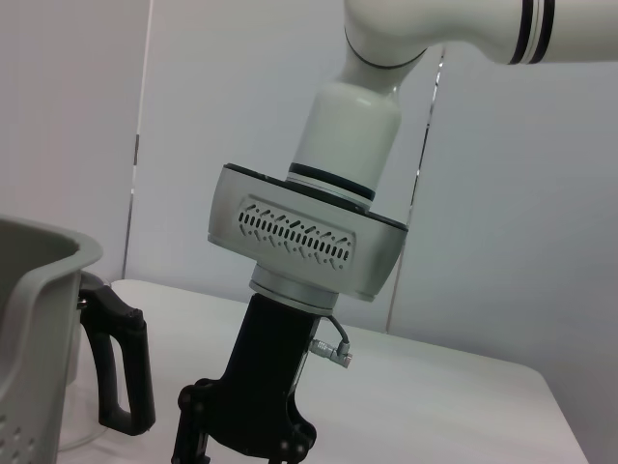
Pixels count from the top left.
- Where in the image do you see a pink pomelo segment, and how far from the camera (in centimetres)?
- I don't see a pink pomelo segment.
- At which pixel can you see a storage bin, and how far away, in centimetres?
- <34, 319>, 20.8 cm
- Does the camera see the white table seen at <435, 405> from a shorter distance than the spot at pixel <313, 301>? (yes/no)
- no
- Given the spot at pixel <487, 30> and the spot at pixel <114, 418>, return the one closer to the camera.
- That would be the spot at pixel <487, 30>.
- Locate a white arm segment and estimate the distance from the camera (centimetres).
- <351, 116>, 33.6 cm
